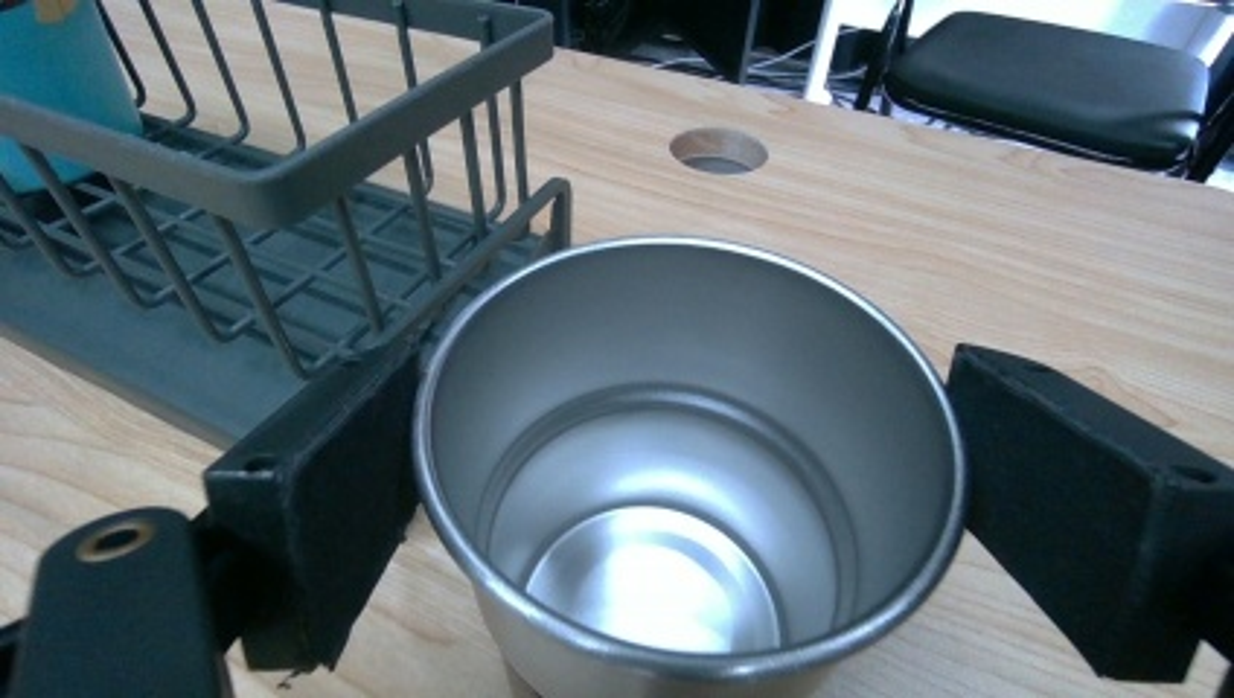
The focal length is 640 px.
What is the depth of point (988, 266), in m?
0.256
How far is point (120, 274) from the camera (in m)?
0.149
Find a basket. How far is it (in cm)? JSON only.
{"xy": [243, 266], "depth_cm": 11.6}
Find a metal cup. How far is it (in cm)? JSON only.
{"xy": [691, 458], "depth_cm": 13.6}
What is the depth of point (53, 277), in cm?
20.4
